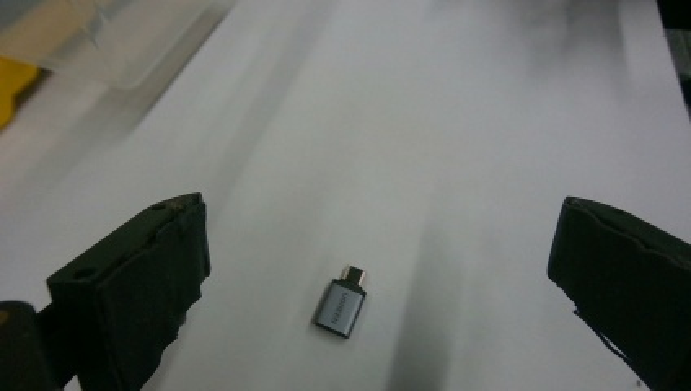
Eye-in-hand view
Can you measure the small grey USB adapter at (343, 300) to the surface at (520, 44)? I need it in centimetres.
20.7cm
Please tell me the depth of the surface at (520, 44) as seen from the camera. I need it in centimetres.
23.2cm
I'm trying to figure out how much farther back the surface at (450, 106) is than the surface at (608, 258). Any idea? I need it in centimetres.
12.5cm
Is the small grey USB adapter at (343, 300) further away from the camera than the surface at (242, 168)? (Y/N)
N
depth of the surface at (422, 373)
I need it in centimetres.
12.6cm
For this image, determine the depth of the surface at (173, 189). I need it in centimetres.
16.1cm
What's the z-distance of the surface at (121, 136) from the camera? I need it in centimetres.
17.5cm
